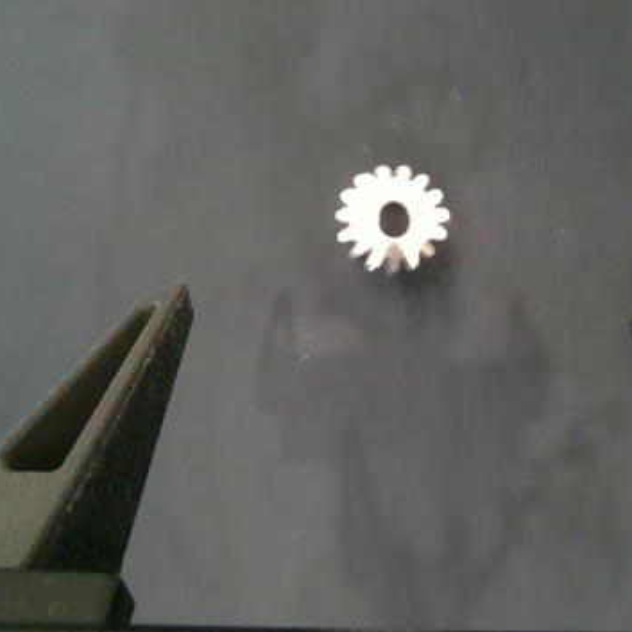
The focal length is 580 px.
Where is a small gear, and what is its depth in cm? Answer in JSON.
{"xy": [389, 194], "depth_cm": 23.3}
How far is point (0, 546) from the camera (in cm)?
6.6
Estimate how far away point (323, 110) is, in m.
0.25
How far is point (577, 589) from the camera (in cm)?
27.7
